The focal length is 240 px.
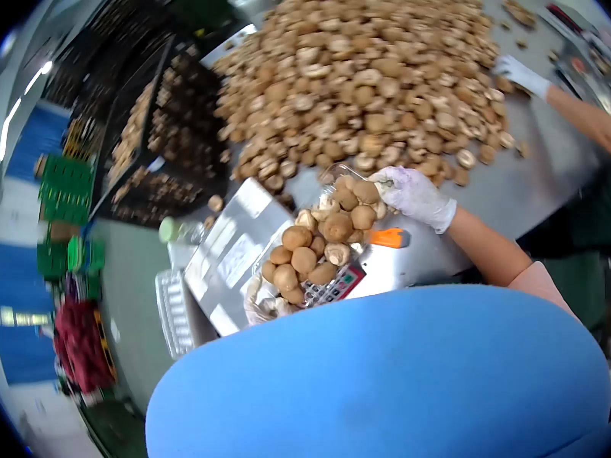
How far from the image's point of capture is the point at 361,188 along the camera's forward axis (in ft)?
1.127

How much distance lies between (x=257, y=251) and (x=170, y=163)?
0.976 ft

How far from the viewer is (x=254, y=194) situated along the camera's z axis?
46.0 centimetres

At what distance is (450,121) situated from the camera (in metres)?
0.354

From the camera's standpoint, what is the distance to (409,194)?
1.011ft

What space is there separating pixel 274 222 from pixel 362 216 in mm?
175

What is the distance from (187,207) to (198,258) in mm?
233

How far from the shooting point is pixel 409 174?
0.307 metres

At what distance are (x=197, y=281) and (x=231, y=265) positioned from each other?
4.46 inches

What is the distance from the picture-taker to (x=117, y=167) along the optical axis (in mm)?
532

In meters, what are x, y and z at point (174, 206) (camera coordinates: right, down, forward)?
(-0.394, -0.068, 0.625)

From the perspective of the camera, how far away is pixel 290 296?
361mm

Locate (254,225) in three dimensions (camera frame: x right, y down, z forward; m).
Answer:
(-0.099, -0.006, 0.449)

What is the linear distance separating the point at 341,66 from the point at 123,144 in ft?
2.134

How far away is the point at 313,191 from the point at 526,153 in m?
0.532

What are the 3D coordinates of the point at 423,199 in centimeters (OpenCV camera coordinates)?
(16.5, -4.2, 29.7)

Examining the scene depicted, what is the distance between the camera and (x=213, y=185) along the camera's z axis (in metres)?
0.633

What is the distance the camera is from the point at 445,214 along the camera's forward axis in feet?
0.928
